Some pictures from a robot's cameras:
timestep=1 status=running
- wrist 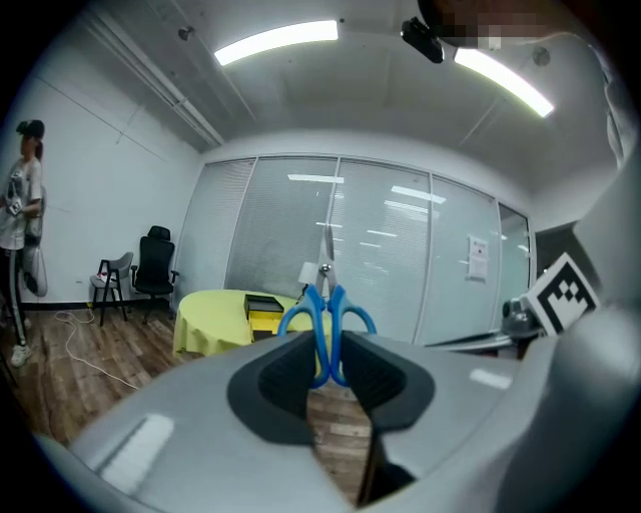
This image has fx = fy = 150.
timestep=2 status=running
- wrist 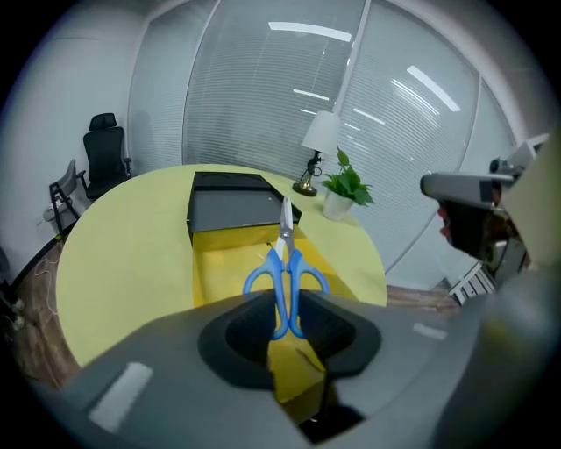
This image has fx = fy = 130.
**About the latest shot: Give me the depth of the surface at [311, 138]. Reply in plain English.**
0.49 m, roughly.

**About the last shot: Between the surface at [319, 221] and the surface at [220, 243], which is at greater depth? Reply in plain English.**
The surface at [319, 221].

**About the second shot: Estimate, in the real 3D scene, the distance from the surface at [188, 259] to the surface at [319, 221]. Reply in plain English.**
My estimate is 0.38 m.

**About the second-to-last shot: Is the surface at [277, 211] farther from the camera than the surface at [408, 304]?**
Yes

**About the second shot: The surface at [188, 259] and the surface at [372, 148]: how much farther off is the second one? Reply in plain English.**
Depth difference is 0.46 m.

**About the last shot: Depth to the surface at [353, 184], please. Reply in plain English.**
That's 0.39 m.

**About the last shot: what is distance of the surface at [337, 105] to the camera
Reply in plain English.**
Somewhere near 0.57 m.

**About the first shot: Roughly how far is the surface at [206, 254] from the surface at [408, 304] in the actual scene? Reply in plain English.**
Looks like 2.42 m.

